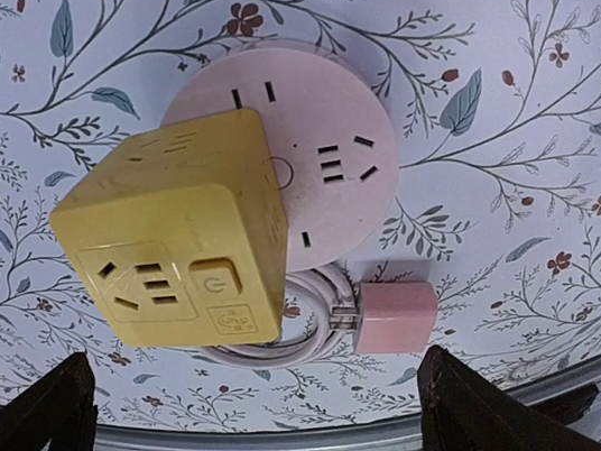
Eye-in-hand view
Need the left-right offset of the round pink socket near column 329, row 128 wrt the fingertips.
0.028 m to the right, roughly.
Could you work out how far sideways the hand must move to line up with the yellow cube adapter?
0.022 m to the left, approximately.
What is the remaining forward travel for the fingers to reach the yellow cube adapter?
0.020 m more.
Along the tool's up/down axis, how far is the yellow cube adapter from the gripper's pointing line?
It's 0.034 m up.
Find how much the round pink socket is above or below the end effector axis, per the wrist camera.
Should be 0.045 m up.
